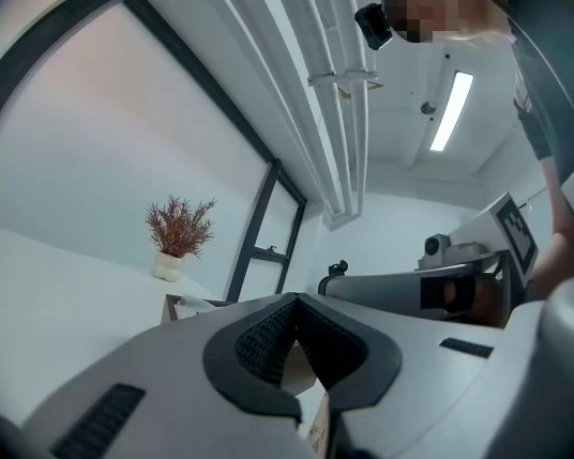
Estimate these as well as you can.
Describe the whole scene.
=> The view is tilted, looking across a pale surface in a white room, with dark gripper parts in the foreground. On the left, a reddish dried plant stands in a pale pot in front of dark-framed window panes. On the right are a grey cylindrical piece of equipment, a white panel with a black-and-white square marker and part of a person, with white pipes and a lit light overhead.
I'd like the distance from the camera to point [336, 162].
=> ~160.0 cm
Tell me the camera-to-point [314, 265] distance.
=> ~265.5 cm
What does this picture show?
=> It shows a tilted, close-up view past dark gripper parts into a white room with a potted dried plant, some equipment and part of a person at the right edge.
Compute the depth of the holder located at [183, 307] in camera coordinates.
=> ~16.9 cm
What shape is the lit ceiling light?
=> It is a long, narrow rectangle.
